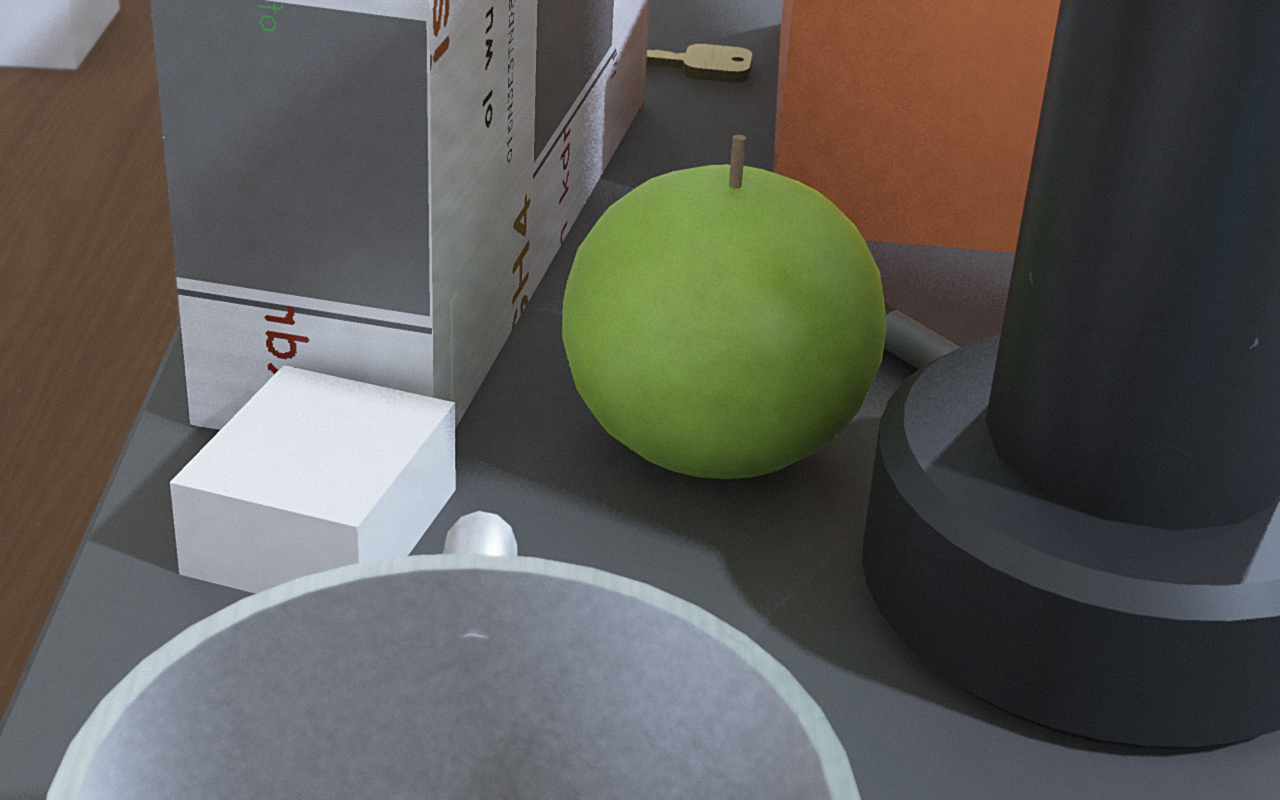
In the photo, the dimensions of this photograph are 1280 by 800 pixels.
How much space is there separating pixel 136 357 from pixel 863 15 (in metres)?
1.338

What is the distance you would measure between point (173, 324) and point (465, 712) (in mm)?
1554

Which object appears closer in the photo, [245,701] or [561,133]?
[245,701]

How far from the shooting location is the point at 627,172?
0.498 m

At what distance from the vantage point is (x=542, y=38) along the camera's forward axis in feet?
1.331

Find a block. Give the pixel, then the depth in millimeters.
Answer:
(313, 481), 331 millimeters

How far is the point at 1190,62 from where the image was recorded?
26.7 centimetres

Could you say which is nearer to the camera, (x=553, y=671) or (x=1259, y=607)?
(x=553, y=671)

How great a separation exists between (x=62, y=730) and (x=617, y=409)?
11.7 cm

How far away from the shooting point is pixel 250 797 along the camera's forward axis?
226 millimetres

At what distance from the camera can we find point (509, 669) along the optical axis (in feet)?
0.756

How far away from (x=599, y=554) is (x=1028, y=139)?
0.173 metres

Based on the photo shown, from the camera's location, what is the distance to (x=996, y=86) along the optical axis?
0.446m

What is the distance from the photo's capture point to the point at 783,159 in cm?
46.1

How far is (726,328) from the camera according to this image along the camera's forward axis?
33.8 cm

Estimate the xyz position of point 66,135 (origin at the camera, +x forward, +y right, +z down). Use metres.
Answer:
(2.073, -0.650, -0.300)

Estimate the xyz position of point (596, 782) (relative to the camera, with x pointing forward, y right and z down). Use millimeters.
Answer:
(237, -6, 50)

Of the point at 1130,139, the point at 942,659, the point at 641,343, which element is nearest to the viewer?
the point at 1130,139
